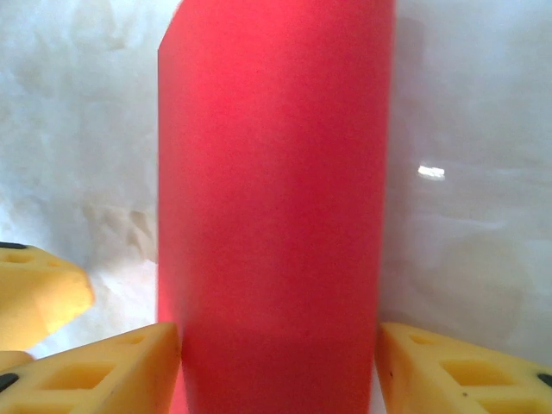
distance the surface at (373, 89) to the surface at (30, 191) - 0.19 m
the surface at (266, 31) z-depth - 0.07 m
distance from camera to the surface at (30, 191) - 0.18 m
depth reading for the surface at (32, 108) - 0.17 m
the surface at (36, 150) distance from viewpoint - 0.17 m
